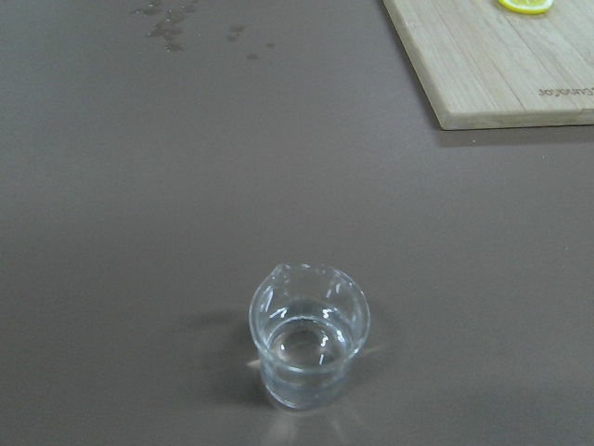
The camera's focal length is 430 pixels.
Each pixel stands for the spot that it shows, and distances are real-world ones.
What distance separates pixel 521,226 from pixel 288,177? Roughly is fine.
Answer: Around 6 inches, point to point.
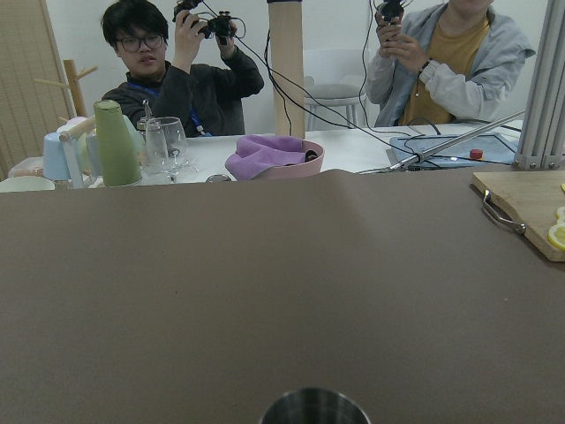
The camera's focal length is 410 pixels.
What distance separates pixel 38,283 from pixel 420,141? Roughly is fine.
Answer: Around 38 inches, point to point.
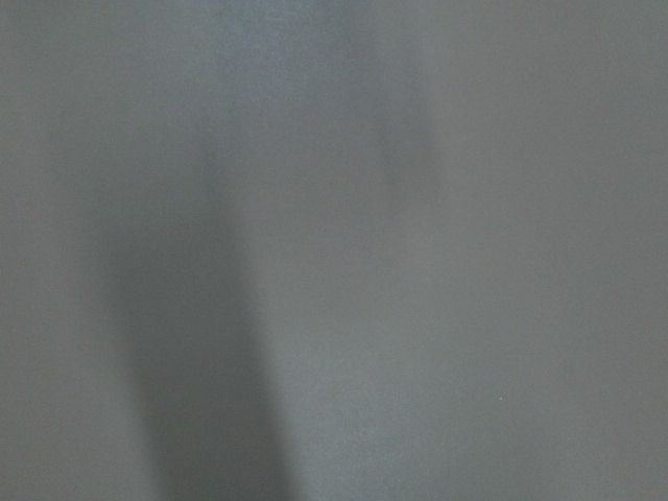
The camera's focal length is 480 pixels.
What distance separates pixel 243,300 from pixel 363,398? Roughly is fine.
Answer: Around 4 inches, point to point.
